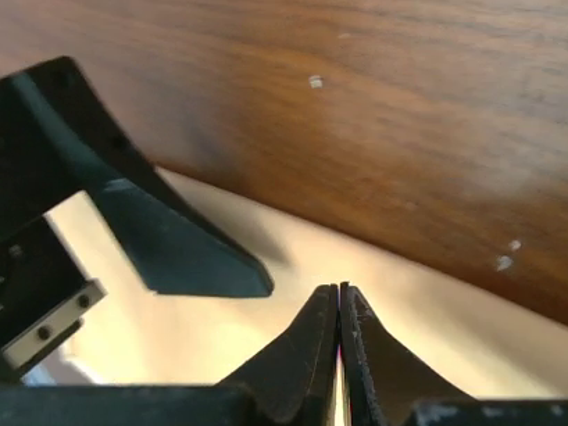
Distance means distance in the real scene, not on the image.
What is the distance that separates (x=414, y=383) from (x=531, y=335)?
7.8 centimetres

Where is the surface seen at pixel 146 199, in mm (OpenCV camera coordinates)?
(-49, -5, 203)

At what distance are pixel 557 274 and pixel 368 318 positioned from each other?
2.23 inches

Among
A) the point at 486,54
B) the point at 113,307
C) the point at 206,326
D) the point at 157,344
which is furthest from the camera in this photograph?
the point at 113,307

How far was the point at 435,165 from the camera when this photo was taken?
154 millimetres

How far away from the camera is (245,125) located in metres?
0.220

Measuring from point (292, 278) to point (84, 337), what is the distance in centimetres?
34.8

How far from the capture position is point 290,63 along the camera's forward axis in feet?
0.618

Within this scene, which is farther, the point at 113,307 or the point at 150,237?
the point at 113,307

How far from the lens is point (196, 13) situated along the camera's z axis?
222 millimetres

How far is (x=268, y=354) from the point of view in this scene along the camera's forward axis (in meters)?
0.095

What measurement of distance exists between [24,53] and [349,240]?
30.5 cm

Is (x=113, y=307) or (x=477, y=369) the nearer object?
(x=477, y=369)

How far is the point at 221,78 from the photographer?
223mm

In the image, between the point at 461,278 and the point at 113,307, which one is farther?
the point at 113,307

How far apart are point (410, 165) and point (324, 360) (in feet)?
0.279

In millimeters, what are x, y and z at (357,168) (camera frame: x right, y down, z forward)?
(24, -15, 179)

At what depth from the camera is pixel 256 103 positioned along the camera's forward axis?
8.26 inches

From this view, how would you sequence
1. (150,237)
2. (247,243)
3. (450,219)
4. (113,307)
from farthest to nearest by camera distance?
1. (113,307)
2. (247,243)
3. (150,237)
4. (450,219)

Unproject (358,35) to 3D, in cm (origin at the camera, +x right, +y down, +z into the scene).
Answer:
(2.2, -5.3, 16.2)

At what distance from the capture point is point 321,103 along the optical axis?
0.600 ft

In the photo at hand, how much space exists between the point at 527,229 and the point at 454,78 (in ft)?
0.145

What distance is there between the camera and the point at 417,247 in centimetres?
16.9
